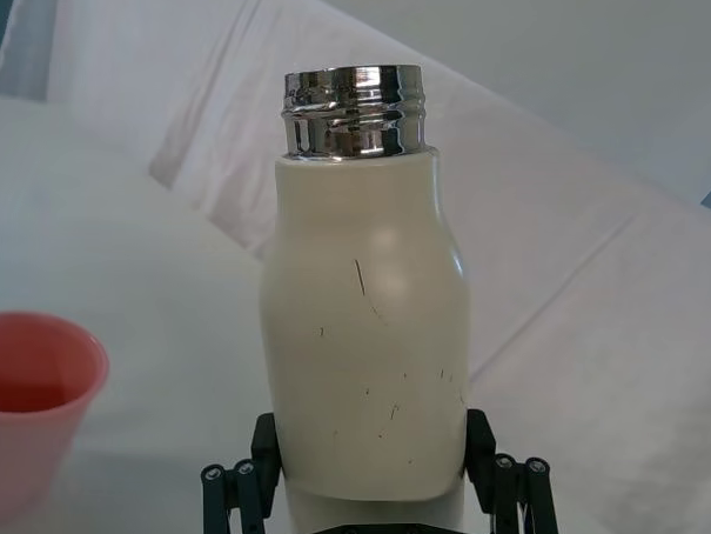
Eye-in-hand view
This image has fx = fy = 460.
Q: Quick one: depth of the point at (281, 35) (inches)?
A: 23.5 in
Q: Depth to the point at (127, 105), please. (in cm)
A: 71.8 cm
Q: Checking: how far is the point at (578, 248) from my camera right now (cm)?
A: 48.6 cm
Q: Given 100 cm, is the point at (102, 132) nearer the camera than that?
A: yes
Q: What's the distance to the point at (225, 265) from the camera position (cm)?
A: 54.7 cm
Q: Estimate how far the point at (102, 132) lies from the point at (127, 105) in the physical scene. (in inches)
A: 2.8 in
